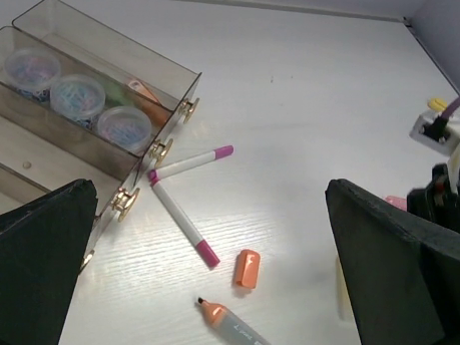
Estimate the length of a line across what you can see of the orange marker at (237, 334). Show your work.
Real span ≈ 2.4 cm
Edge pixels: (230, 343), (246, 324)
Span in the image = √((246 − 230)² + (343 − 324)²) = 25 px
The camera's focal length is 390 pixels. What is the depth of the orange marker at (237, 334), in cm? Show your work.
Depth = focal length × real span ÷ span in the image = 390 × 2.4 ÷ 25 = 37.4 cm
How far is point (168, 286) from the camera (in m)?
0.40
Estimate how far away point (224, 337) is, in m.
0.39
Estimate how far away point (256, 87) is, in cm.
62.6
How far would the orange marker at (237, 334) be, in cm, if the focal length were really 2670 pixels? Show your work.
Depth = focal length × real span ÷ span in the image = 2670 × 2.4 ÷ 25 = 256.3 cm
